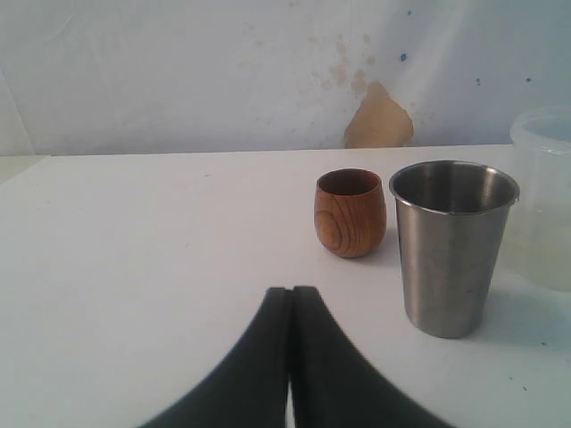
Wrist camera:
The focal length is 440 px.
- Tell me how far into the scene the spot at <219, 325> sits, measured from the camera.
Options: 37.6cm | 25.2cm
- 37.6cm
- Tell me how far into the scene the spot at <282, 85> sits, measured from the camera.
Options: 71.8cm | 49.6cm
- 71.8cm
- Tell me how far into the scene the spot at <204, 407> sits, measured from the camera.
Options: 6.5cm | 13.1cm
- 6.5cm
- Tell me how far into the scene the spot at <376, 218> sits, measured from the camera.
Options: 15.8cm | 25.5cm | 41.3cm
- 41.3cm
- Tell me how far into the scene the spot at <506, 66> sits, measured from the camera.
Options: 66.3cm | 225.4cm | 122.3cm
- 66.3cm
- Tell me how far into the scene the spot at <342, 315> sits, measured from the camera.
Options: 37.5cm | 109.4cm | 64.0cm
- 37.5cm
